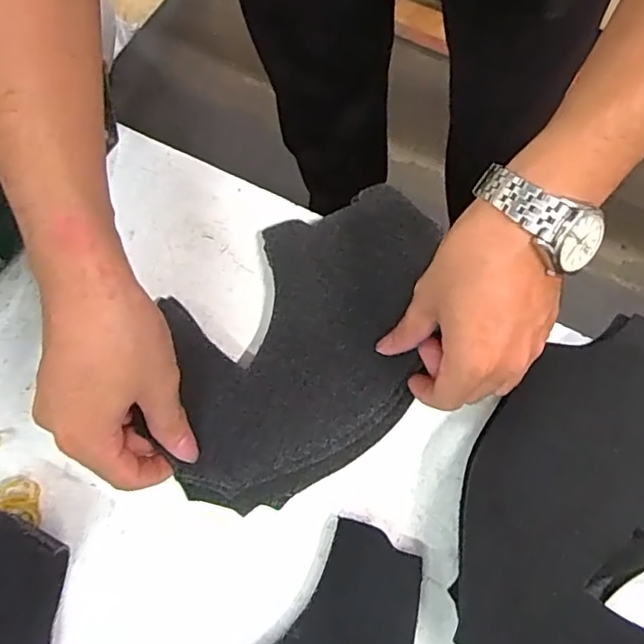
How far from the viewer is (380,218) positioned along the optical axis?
1.424 ft

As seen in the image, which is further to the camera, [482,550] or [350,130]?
[350,130]

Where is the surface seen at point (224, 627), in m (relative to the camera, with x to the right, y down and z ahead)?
(-0.061, 0.191, 0.352)

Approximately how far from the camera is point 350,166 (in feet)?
2.475

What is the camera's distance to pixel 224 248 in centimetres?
43.4

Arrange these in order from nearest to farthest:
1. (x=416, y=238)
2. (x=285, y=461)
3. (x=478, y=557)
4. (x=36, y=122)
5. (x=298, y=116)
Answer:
1. (x=36, y=122)
2. (x=478, y=557)
3. (x=285, y=461)
4. (x=416, y=238)
5. (x=298, y=116)

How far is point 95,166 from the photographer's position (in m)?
0.301

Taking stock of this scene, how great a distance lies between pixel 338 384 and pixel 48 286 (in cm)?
19.0

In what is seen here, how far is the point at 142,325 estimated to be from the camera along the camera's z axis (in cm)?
30.1

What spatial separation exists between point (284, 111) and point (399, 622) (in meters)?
0.571

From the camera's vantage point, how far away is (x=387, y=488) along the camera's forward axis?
0.380 m

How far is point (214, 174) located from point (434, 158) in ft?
2.729

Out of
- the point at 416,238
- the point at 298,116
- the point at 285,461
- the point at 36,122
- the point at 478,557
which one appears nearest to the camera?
the point at 36,122

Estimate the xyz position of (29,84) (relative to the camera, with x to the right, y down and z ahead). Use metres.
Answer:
(-0.139, -0.113, 0.267)

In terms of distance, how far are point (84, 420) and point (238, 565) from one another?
0.474 ft

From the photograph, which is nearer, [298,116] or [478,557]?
[478,557]

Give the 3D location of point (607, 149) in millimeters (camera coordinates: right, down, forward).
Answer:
(145, -88, 287)

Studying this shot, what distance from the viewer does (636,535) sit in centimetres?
33.5

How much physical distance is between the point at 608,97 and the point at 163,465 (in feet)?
1.060

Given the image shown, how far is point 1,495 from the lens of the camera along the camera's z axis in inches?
14.59

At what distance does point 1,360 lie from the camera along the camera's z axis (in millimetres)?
405

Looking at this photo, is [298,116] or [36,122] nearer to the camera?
[36,122]

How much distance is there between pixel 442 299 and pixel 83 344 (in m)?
0.199
